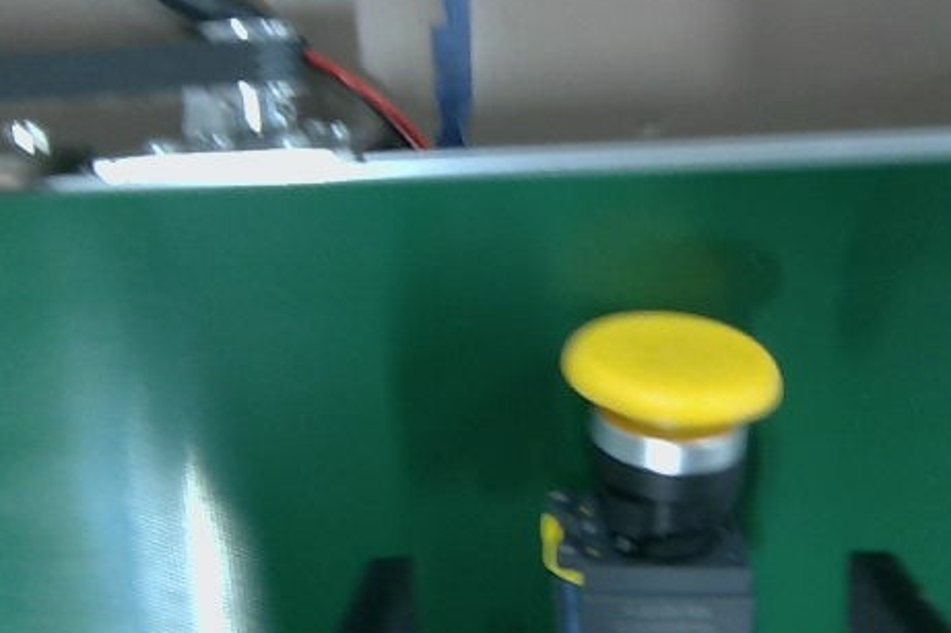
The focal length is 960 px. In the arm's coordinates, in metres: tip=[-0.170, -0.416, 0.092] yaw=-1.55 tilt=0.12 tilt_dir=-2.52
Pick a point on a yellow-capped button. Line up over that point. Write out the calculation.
Yellow-capped button: pixel (675, 374)
Spot straight below the gripper: (602, 507)
Error right in the image ~ 0.013 m
Error up in the image ~ 0.029 m
Image right, in the arm's axes = (cos(yaw), sin(yaw)) = (cos(-1.55), sin(-1.55)) = (0.021, -1.000)
Image up, in the arm's axes = (-sin(yaw), cos(yaw)) = (1.000, 0.021)
Move = error right * image right + error up * image up = 0.013 * (0.021, -1.000) + 0.029 * (1.000, 0.021) = (0.029, -0.012) m
Target = tip + move = (-0.170, -0.416) + (0.029, -0.012) = (-0.141, -0.428) m
Length of the move = sqrt(0.029**2 + (-0.012)**2) = 0.031 m
Lined up to begin with (within 0.02 m)? 0.031 >= 0.02, so no
